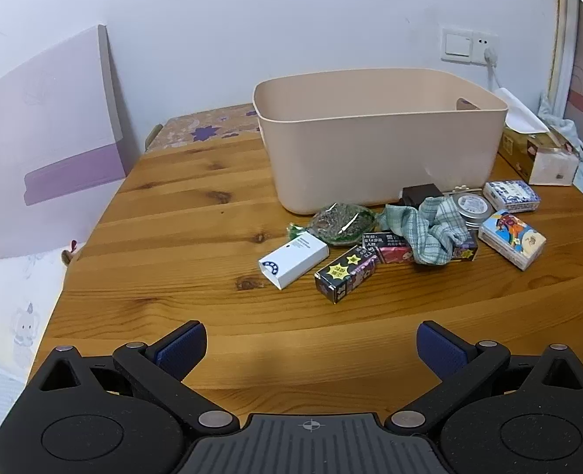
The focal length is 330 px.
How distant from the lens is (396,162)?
1.036 ft

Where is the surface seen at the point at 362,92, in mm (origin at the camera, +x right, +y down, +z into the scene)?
(105, -220, 456)

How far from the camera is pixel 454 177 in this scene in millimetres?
340

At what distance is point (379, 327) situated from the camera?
9.79 inches

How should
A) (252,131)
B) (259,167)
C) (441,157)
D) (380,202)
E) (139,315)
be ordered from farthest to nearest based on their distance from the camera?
(252,131)
(259,167)
(380,202)
(441,157)
(139,315)

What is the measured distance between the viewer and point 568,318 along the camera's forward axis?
0.707 ft

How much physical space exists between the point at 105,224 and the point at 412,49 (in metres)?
0.733

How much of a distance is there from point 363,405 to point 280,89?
409 mm

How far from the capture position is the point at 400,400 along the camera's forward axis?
0.200 metres

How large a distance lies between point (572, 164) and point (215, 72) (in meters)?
0.726

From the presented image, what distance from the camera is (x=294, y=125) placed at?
0.282 metres

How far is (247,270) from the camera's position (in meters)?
0.316

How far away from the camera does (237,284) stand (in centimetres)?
30.3

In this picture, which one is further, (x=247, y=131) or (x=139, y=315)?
(x=247, y=131)

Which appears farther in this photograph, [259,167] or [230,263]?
[259,167]

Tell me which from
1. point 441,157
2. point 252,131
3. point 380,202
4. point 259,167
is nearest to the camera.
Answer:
point 441,157

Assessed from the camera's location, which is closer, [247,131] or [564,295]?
[564,295]

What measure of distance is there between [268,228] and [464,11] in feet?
2.381

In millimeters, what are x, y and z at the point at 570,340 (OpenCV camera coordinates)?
(246, 90, 199)

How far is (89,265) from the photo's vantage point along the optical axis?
351mm

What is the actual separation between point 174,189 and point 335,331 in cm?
32.3

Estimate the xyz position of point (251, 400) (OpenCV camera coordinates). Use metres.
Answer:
(-0.031, 0.118, 0.216)

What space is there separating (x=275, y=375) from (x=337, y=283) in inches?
3.49
